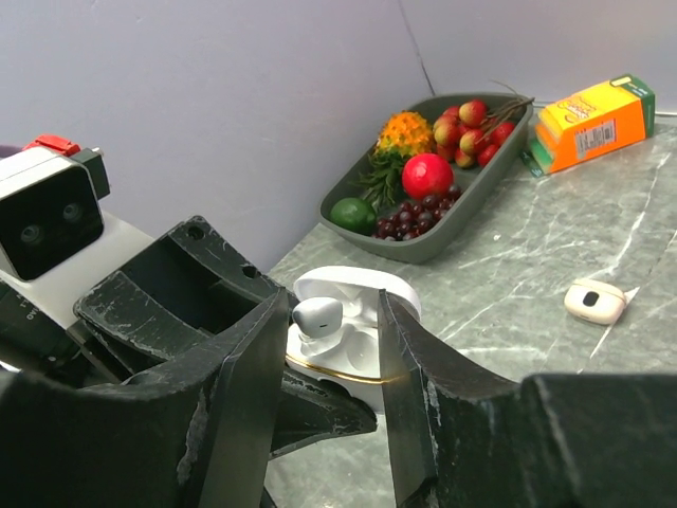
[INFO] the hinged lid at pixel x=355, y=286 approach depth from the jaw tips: 0.7 cm.
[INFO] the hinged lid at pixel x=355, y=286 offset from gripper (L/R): 0.9 cm right.
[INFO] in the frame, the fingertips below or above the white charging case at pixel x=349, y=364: Above.
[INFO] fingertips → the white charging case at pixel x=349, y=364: 2.4 cm.
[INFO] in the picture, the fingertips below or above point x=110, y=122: Below.
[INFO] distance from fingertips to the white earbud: 0.9 cm.
